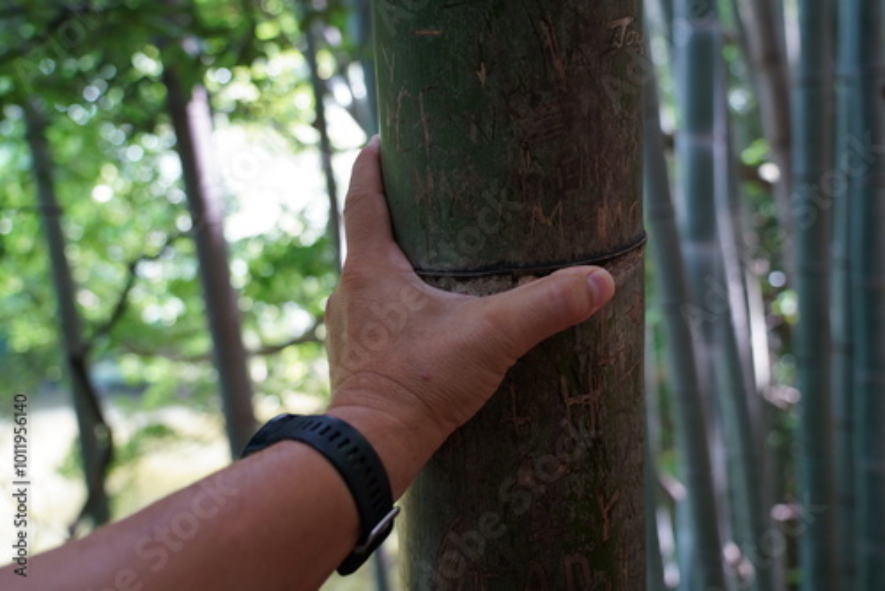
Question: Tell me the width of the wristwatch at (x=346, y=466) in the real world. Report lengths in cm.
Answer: 1.8 cm

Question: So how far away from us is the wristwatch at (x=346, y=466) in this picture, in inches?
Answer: 22.1 in

